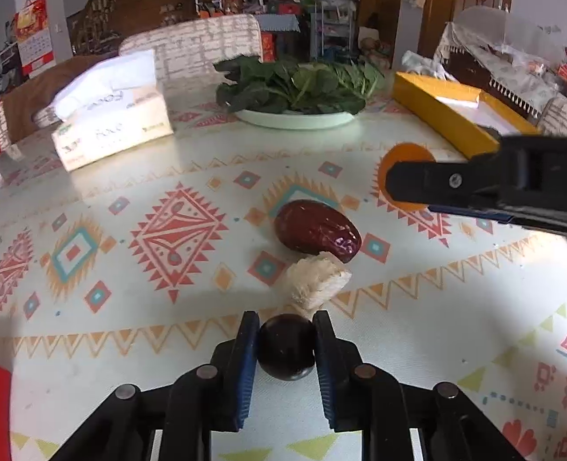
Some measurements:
(1) Depth reading at the surface at (418,446) in centimetres?
Solution: 8.6 cm
(2) Depth reading at the tissue box near (113,130) in centimetres?
Solution: 23.9 cm
(3) Depth reading at the yellow tray near (460,119) in centimetres?
Solution: 24.8 cm
(4) Depth reading at the small dark round fruit near (286,352) in centimetres?
Solution: 10.3 cm
(5) Depth reading at the surface at (237,62) in centimetres?
Solution: 31.4 cm
(6) Depth reading at the large red date near (317,227) in centimetres?
Solution: 14.5 cm
(7) Find which of the surface at (161,372) and the surface at (303,96) lies farther from the camera.
Solution: The surface at (303,96)
